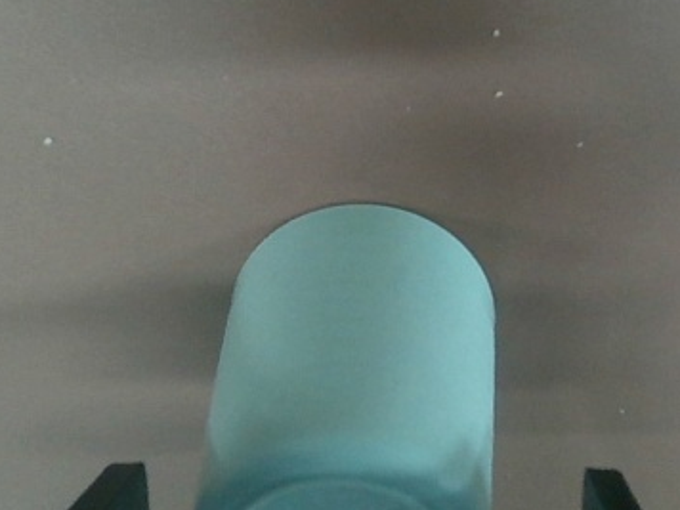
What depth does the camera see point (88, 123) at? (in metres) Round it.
0.19 metres
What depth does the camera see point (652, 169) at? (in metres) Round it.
0.18 metres
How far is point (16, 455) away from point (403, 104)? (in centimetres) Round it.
17 centimetres
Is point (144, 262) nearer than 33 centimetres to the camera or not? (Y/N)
Y
